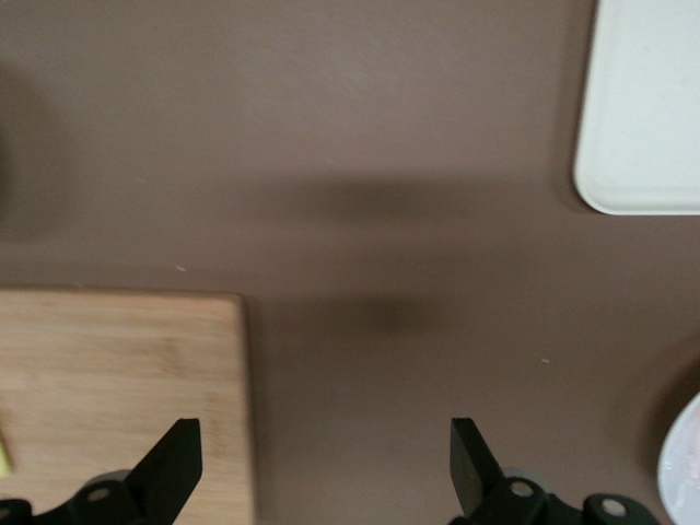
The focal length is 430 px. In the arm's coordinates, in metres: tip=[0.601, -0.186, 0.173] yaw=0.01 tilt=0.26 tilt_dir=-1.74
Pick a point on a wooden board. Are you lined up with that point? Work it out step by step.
Wooden board: at (121, 383)
Where the gripper would land: (350, 270)
Offset right in the image ≈ -0.194 m
Offset up in the image ≈ -0.093 m
Image right, in the arm's axes = (cos(yaw), sin(yaw)) = (cos(0.01), sin(0.01)) = (1.000, 0.010)
Image up, in the arm's axes = (-sin(yaw), cos(yaw)) = (-0.010, 1.000)
Move = offset right × image right + offset up × image up = -0.194 × (1.000, 0.010) + (-0.093) × (-0.010, 1.000) = (-0.193, -0.095) m
New position = tip + move = (0.601, -0.186) + (-0.193, -0.095) = (0.408, -0.281) m
Distance to move = √((-0.193)² + (-0.095)²) = 0.215 m
Lined up (within 0.02 m)? 0.215 ≥ 0.02, so no
